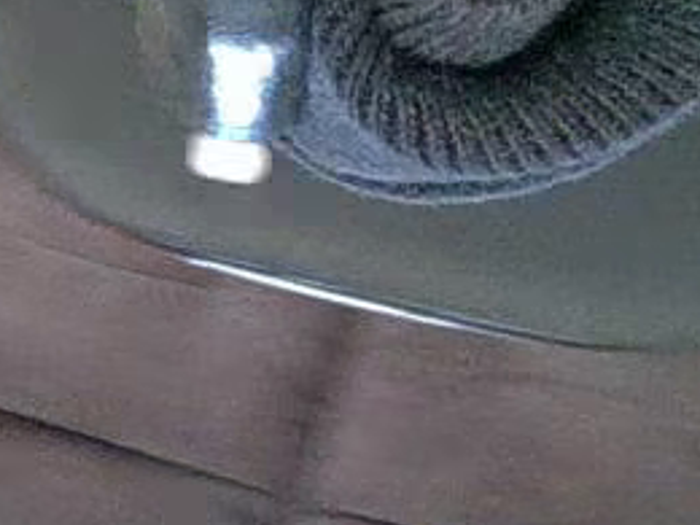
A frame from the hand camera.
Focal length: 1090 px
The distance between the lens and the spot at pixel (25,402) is 0.839 meters.
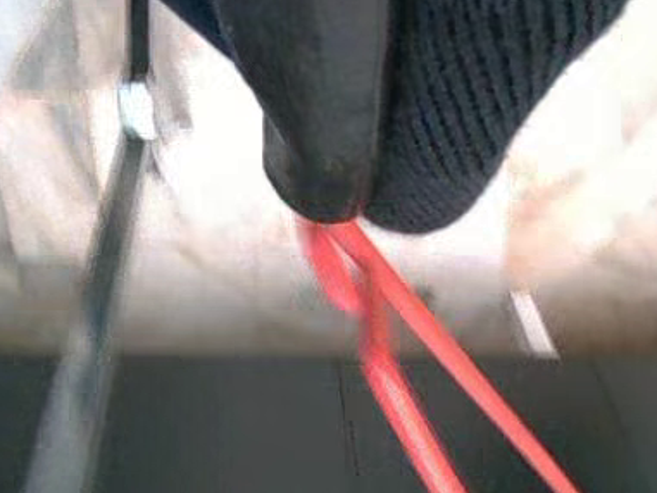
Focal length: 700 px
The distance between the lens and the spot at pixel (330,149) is 0.070 meters.
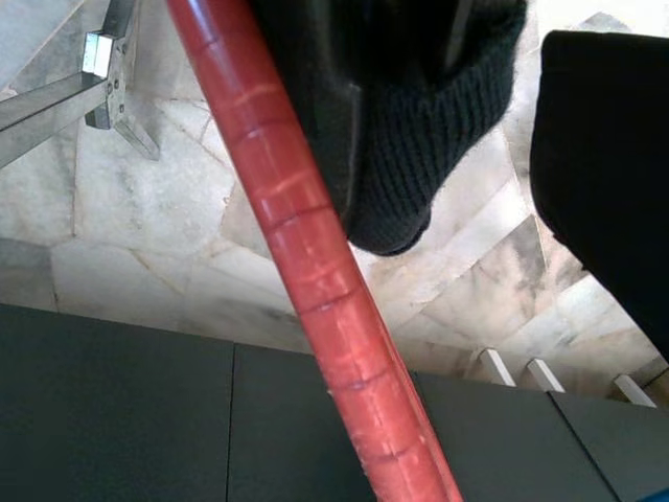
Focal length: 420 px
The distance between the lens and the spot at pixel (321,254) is 0.061 meters.
